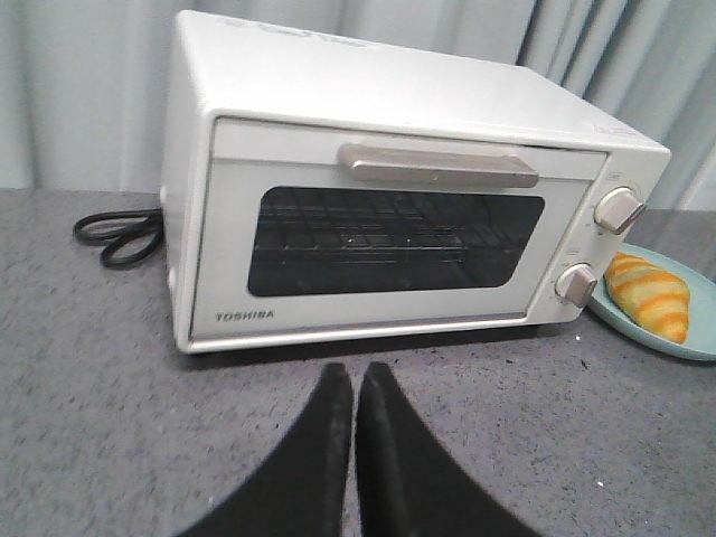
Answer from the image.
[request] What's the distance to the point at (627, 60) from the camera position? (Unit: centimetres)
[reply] About 74 centimetres from the camera.
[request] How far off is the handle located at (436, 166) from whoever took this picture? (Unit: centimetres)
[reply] It's 34 centimetres away.
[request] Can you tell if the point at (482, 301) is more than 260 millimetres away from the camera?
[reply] Yes
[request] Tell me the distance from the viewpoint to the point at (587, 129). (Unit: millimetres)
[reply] Estimated at 414 millimetres.
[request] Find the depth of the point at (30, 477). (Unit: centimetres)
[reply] The camera is 31 centimetres from the point at (30, 477).
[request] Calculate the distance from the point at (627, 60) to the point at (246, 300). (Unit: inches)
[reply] I get 25 inches.
